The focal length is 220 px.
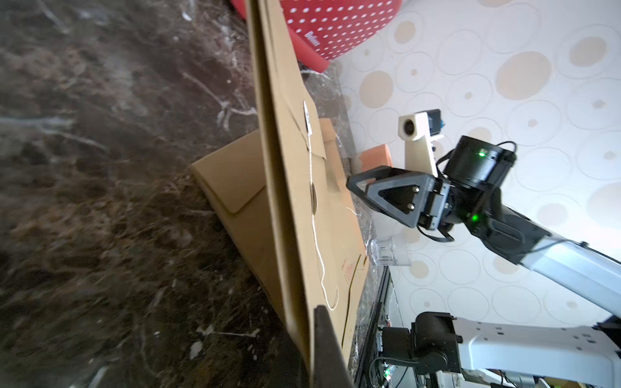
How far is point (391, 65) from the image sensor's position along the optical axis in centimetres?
66.6

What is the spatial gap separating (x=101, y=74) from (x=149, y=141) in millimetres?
41

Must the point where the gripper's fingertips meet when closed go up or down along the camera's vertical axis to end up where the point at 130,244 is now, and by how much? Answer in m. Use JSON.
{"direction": "up", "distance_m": 0.023}

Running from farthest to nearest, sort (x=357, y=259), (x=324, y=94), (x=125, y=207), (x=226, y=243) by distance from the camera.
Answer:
(x=324, y=94) → (x=357, y=259) → (x=226, y=243) → (x=125, y=207)

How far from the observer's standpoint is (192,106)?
0.181m

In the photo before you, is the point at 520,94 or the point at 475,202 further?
the point at 520,94

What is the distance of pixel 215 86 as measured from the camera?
20.8cm

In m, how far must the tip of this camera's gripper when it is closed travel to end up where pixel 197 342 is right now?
0.099

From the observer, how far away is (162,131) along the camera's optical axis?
0.506ft

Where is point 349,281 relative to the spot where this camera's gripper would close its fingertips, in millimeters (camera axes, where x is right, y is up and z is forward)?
(75, -95, 293)

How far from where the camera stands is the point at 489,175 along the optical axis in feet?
0.961

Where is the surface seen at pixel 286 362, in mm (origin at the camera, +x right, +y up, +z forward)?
(-6, -47, 64)

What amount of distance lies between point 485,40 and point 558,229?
0.492 metres

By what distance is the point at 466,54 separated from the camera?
0.585m

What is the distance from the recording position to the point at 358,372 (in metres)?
0.356

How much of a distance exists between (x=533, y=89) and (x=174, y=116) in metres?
0.784

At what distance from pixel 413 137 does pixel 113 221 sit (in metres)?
0.317

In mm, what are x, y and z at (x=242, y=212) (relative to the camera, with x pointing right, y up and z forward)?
(-59, -15, 195)

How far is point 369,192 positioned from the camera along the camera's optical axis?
26.9 centimetres

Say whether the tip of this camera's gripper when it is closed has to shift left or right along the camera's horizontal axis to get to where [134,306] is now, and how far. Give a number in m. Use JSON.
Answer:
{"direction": "left", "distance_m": 0.096}

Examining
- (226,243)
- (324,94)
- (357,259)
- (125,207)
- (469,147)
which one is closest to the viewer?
(125,207)

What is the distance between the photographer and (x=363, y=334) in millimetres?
411

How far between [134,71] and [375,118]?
670mm

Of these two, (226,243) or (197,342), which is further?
(226,243)

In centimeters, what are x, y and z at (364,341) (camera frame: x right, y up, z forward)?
(10.8, -26.2, 41.2)

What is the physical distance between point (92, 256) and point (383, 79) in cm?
76.1

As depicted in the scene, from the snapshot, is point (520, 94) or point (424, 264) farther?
point (424, 264)
